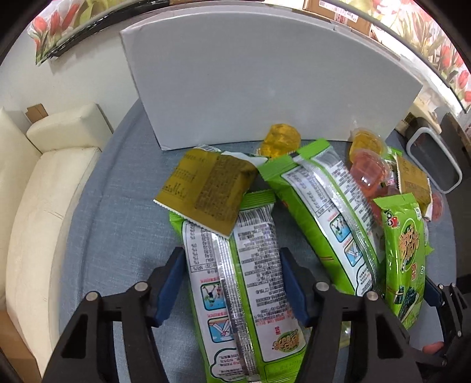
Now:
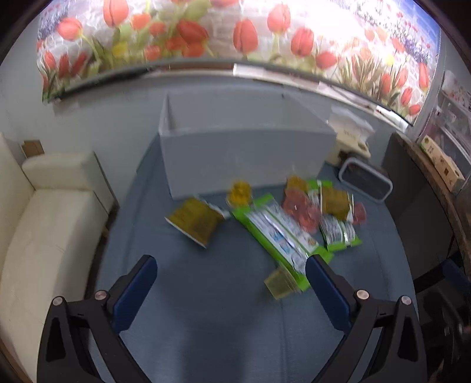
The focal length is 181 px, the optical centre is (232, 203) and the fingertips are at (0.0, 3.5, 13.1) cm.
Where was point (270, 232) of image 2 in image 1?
[332, 222]
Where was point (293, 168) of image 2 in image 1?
[354, 121]
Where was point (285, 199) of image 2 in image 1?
[352, 167]
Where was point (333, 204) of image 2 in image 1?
[413, 187]
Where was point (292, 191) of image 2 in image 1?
[361, 154]
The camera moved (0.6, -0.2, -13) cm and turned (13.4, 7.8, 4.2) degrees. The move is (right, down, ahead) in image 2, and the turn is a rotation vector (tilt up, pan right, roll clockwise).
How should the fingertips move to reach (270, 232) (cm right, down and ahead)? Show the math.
Same point in image 1: (332, 222)
Lens distortion: too large to triangulate
Depth by eye ≈ 25.4 cm
Right of the camera ≈ 5.5 cm
Down from the camera ≈ 4.2 cm
From the fingertips = (right, down, depth) - fingertips = (5.5, 4.2, 25.4) - (0.0, 3.5, 13.1) = (5.5, 0.7, 12.3) cm
Between the fingers? no
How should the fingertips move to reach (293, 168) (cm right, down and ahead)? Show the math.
Same point in image 1: (354, 121)
Lens distortion: too large to triangulate
Depth by eye ≈ 32.2 cm
Right of the camera ≈ 11.3 cm
Down from the camera ≈ -6.5 cm
From the fingertips = (right, down, depth) - fingertips = (11.3, -6.5, 32.2) - (0.0, 3.5, 13.1) = (11.3, -10.0, 19.1) cm
Between the fingers? no
